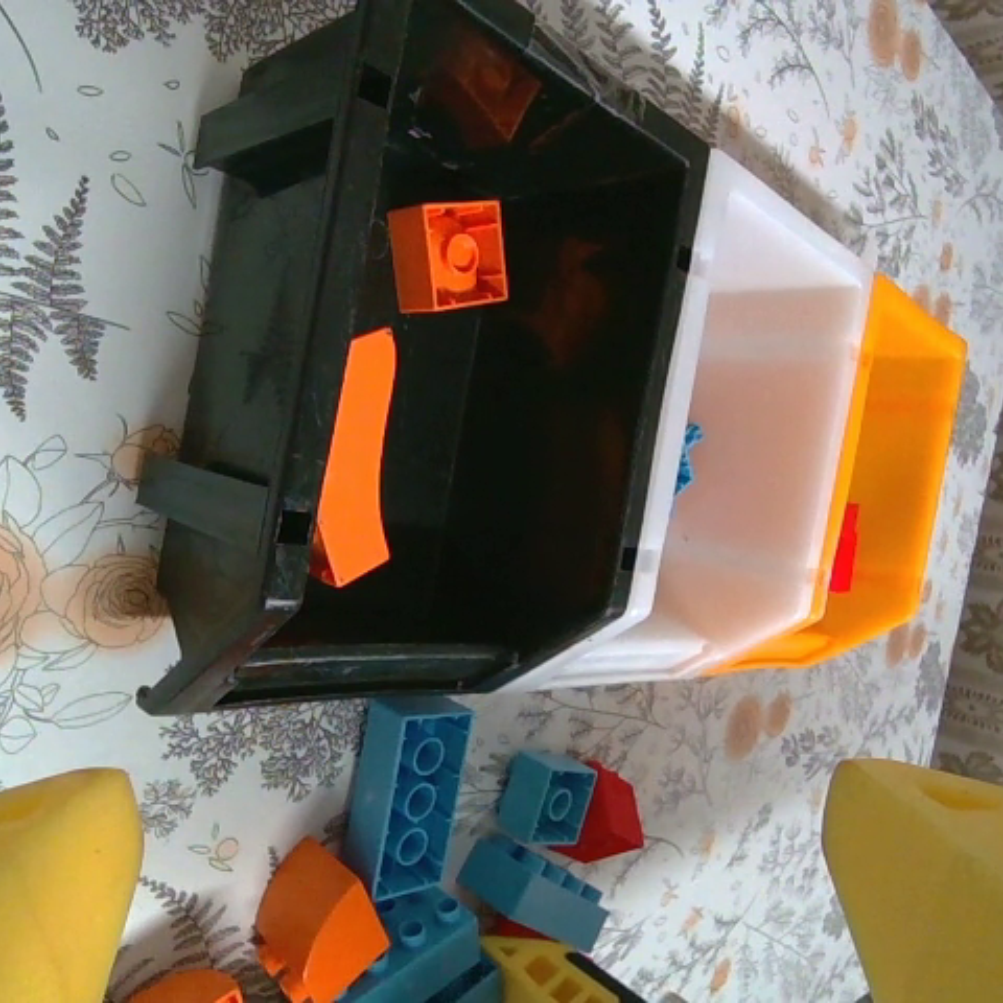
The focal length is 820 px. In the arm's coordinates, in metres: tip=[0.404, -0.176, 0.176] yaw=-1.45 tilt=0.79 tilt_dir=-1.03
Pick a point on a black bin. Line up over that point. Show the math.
Black bin: pixel (241, 418)
Where the gripper would land: (63, 571)
Error right in the image ≈ 0.031 m
Error up in the image ≈ 0.039 m
Image right, in the arm's axes = (cos(yaw), sin(yaw)) = (cos(-1.45), sin(-1.45)) = (0.121, -0.993)
Image up, in the arm's axes = (-sin(yaw), cos(yaw)) = (0.993, 0.121)
Move = error right × image right + error up × image up = 0.031 × (0.121, -0.993) + 0.039 × (0.993, 0.121) = (0.042, -0.026) m
Goal = tip + move = (0.404, -0.176) + (0.042, -0.026) = (0.446, -0.202) m
Length of the move = √(0.042² + (-0.026)²) = 0.049 m
Lined up before moving (within 0.02 m)? 0.049 ≥ 0.02, so no
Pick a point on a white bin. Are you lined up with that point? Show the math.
White bin: pixel (774, 356)
Where the gripper would land: (63, 571)
Error right in the image ≈ 0.262 m
Error up in the image ≈ 0.054 m
Image right, in the arm's axes = (cos(yaw), sin(yaw)) = (cos(-1.45), sin(-1.45)) = (0.121, -0.993)
Image up, in the arm's axes = (-sin(yaw), cos(yaw)) = (0.993, 0.121)
Move = error right × image right + error up × image up = 0.262 × (0.121, -0.993) + 0.054 × (0.993, 0.121) = (0.085, -0.254) m
Goal = tip + move = (0.404, -0.176) + (0.085, -0.254) = (0.489, -0.430) m
Length of the move = √(0.085² + (-0.254)²) = 0.268 m
Lined up (within 0.02 m)? 0.268 ≥ 0.02, so no
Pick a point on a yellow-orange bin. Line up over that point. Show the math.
Yellow-orange bin: pixel (899, 439)
Where the gripper would land: (63, 571)
Error right in the image ≈ 0.376 m
Error up in the image ≈ 0.013 m
Image right, in the arm's axes = (cos(yaw), sin(yaw)) = (cos(-1.45), sin(-1.45)) = (0.121, -0.993)
Image up, in the arm's axes = (-sin(yaw), cos(yaw)) = (0.993, 0.121)
Move = error right × image right + error up × image up = 0.376 × (0.121, -0.993) + 0.013 × (0.993, 0.121) = (0.058, -0.372) m
Goal = tip + move = (0.404, -0.176) + (0.058, -0.372) = (0.462, -0.548) m
Length of the move = √(0.058² + (-0.372)²) = 0.376 m
Lined up before moving (within 0.02 m)? 0.376 ≥ 0.02, so no
